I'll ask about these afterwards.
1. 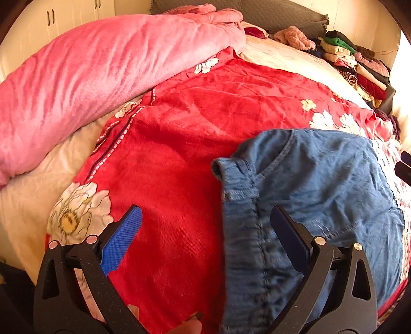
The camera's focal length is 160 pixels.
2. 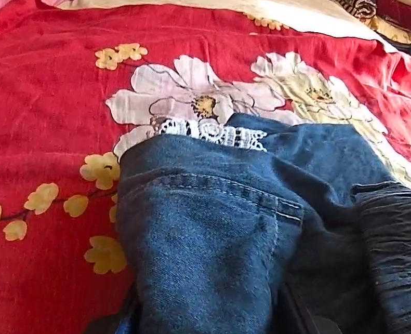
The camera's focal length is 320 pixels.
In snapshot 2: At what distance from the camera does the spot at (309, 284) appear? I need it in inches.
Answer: 4.4 in from the camera.
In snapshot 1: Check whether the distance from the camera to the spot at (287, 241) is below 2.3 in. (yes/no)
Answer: No
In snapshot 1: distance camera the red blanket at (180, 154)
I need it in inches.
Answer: Estimated at 8.2 in.
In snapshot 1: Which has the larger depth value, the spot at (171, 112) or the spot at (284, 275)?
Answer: The more distant is the spot at (171, 112).
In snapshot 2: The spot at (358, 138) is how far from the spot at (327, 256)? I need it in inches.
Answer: approx 5.5 in
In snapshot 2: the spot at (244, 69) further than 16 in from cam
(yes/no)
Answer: No
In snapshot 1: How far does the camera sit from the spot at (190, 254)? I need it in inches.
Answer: The spot at (190, 254) sits about 4.9 in away.
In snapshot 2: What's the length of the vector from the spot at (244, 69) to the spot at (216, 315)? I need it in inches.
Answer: ~11.1 in
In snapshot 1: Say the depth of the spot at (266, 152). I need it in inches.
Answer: It's roughly 7.4 in from the lens.
